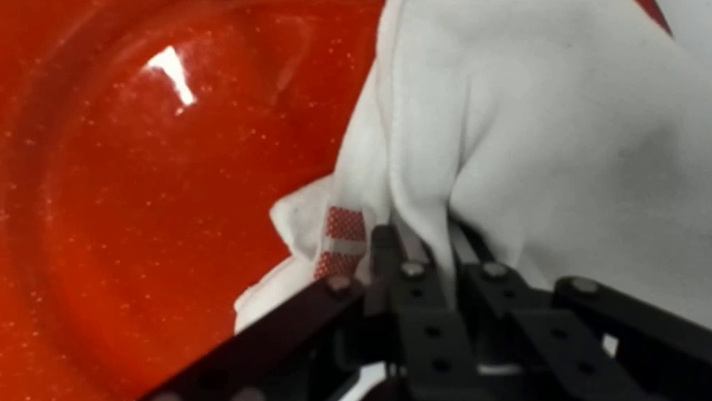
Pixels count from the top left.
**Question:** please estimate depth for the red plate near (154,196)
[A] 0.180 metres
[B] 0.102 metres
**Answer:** [A]

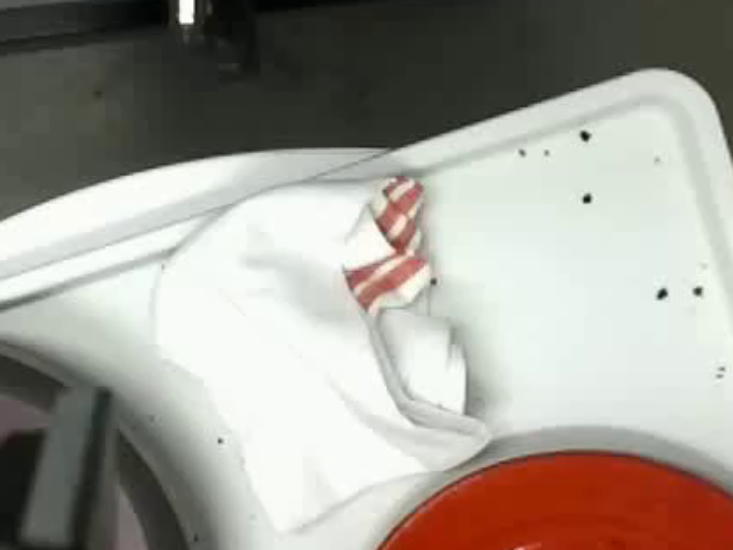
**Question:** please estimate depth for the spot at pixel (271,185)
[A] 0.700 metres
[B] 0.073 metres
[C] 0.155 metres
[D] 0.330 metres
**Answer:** [A]

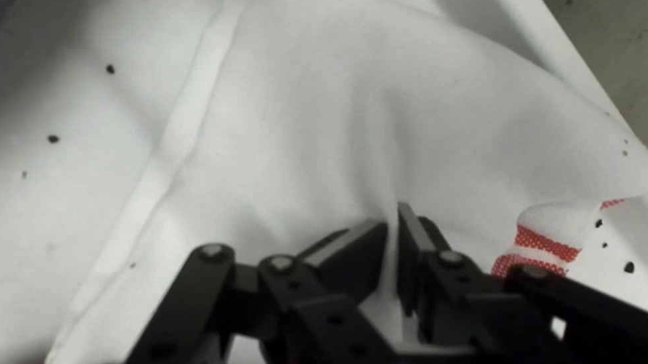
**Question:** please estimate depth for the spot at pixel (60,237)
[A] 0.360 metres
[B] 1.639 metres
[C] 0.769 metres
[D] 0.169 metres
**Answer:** [D]

